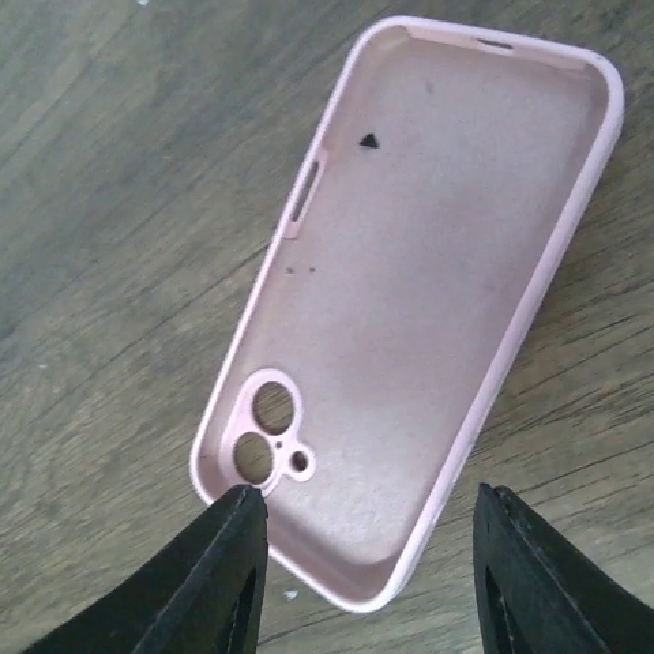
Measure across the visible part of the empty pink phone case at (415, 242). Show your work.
True size ≈ 15.3 cm
Endpoints: (271, 555), (511, 35)
Apparent size = √((511 - 271)² + (555 - 35)²) = 573 px
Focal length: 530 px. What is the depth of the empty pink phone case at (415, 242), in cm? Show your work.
Depth = focal length · true size / apparent size = 530 · 15.3 / 573 = 14.2 cm
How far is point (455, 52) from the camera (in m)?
0.141
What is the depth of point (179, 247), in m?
0.191
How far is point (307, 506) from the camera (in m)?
0.155
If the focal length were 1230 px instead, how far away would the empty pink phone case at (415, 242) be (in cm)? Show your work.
Depth = focal length · true size / apparent size = 1230 · 15.3 / 573 = 32.8 cm
